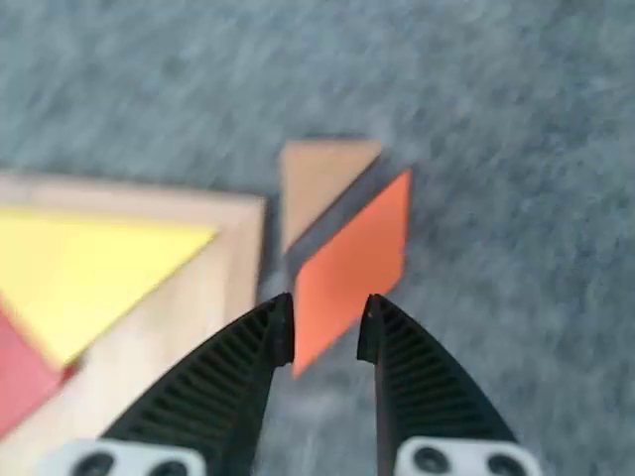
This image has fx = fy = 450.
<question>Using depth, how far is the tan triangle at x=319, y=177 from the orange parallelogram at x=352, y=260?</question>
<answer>About 30 mm, straight-line.</answer>
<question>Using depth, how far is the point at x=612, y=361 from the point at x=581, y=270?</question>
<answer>About 36 mm, straight-line.</answer>
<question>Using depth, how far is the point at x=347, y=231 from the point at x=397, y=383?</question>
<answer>About 66 mm, straight-line.</answer>
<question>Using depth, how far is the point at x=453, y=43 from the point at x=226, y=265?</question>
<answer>About 109 mm, straight-line.</answer>
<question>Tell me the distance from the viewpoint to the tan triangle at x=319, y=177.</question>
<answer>Approximately 150 mm.</answer>
